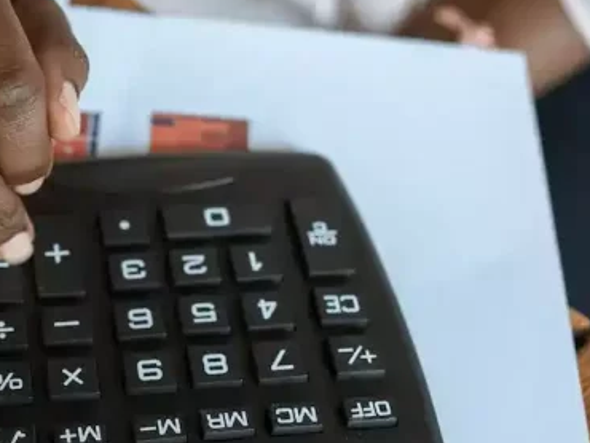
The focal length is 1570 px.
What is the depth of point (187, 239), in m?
0.536
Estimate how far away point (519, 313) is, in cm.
54.0
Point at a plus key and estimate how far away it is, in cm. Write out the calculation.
Position in the image: (59, 258)
Endpoints: (55, 217), (62, 297)
Apparent span = √((62 − 55)² + (297 − 217)²) = 80 px
Actual span ≈ 2.7 cm
Distance from the camera = focal length × actual span ÷ apparent span = 1570 × 2.7 ÷ 80 = 53.0 cm
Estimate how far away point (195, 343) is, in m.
0.512
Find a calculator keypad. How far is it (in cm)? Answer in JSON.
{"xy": [180, 329], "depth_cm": 51.6}
